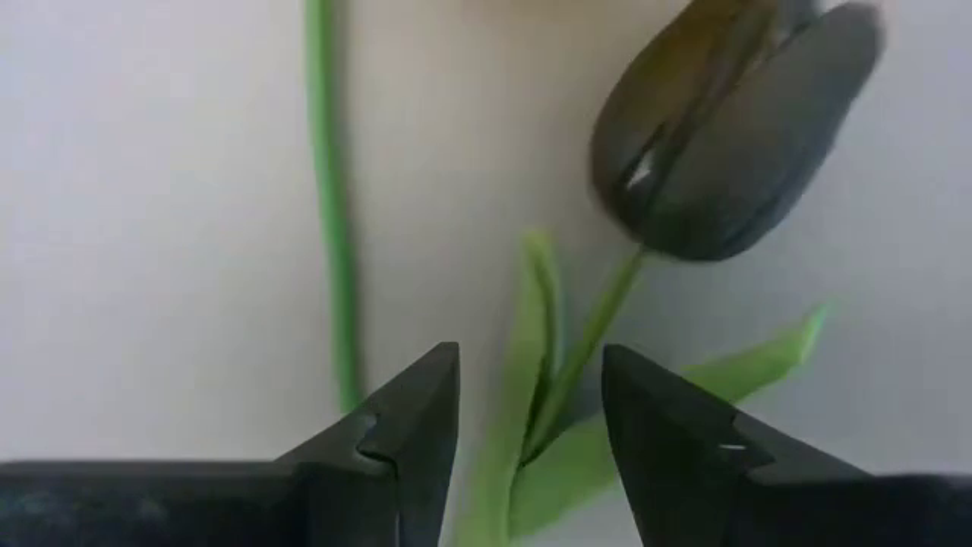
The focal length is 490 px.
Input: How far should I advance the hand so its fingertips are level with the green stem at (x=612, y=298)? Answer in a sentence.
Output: Measured along the approach axis, the fingertips are short of the green stem at (x=612, y=298) by 0.3 in.
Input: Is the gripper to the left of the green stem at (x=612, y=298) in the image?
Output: Yes
